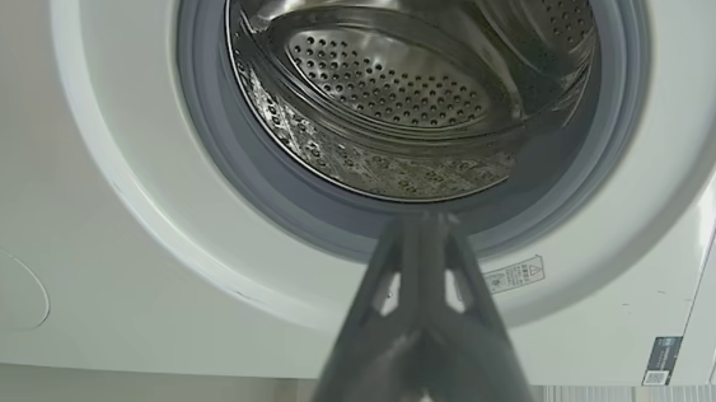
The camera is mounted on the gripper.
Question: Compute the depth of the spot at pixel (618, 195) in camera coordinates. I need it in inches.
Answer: 19.3 inches

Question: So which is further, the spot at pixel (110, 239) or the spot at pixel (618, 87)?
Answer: the spot at pixel (110, 239)

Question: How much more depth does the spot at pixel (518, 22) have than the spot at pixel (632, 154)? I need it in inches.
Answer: 11.8 inches

